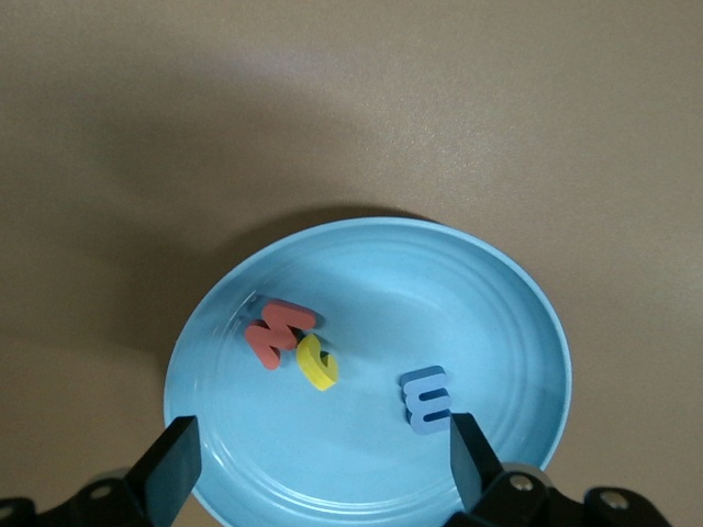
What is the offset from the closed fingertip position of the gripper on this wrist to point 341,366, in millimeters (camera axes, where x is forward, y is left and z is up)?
(53, -4, 8)

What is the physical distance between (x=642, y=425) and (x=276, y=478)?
0.215 metres

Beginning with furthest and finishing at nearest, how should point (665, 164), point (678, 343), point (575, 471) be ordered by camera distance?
1. point (575, 471)
2. point (678, 343)
3. point (665, 164)

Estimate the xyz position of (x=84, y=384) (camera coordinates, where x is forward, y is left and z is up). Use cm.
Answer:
(21.3, 13.7, -6.1)

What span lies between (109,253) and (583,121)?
22.6cm

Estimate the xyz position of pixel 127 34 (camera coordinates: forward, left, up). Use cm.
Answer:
(16.8, 9.0, 9.2)

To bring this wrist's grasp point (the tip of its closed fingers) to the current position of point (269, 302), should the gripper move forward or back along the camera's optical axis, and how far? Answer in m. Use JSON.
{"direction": "forward", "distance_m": 0.033}

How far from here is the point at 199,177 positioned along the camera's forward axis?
187 millimetres

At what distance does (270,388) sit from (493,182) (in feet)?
0.487

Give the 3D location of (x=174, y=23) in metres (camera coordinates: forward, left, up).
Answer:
(0.168, 0.072, 0.097)

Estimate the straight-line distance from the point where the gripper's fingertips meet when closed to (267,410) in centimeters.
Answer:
6.6

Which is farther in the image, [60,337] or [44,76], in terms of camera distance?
[60,337]

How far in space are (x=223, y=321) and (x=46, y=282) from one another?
8.5 centimetres

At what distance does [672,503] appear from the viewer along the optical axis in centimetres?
27.0

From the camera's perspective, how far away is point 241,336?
0.204m

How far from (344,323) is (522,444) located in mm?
119

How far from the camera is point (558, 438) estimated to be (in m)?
0.213

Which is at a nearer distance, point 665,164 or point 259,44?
point 259,44

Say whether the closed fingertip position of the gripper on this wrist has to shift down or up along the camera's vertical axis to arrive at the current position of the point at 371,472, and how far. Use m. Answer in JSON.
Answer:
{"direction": "down", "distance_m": 0.056}

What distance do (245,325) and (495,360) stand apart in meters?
0.129

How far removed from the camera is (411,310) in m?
0.210

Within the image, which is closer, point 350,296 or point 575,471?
point 350,296

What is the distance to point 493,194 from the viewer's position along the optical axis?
0.200 metres

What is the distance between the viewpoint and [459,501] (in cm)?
23.8

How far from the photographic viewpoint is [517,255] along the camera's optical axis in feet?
0.691

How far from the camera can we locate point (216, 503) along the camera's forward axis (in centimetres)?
21.5

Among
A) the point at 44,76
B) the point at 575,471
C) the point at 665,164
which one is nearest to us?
the point at 44,76
